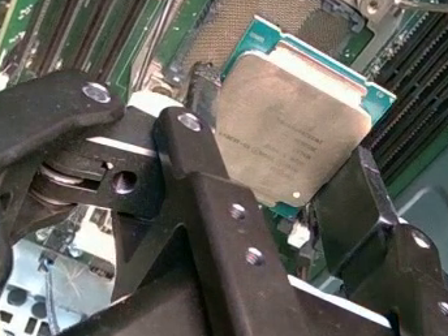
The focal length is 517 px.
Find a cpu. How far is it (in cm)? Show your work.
Location: (301, 130)
Edges: (222, 85), (345, 159)
Span in pixels = √((345 - 222)² + (159 - 85)²) = 144 px
Actual span ≈ 4.2 cm
Distance from the camera = focal length · actual span / span in pixels = 517 · 4.2 / 144 = 15.1 cm
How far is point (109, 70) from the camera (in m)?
0.20
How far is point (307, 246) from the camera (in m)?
0.23
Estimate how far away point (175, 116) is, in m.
0.11
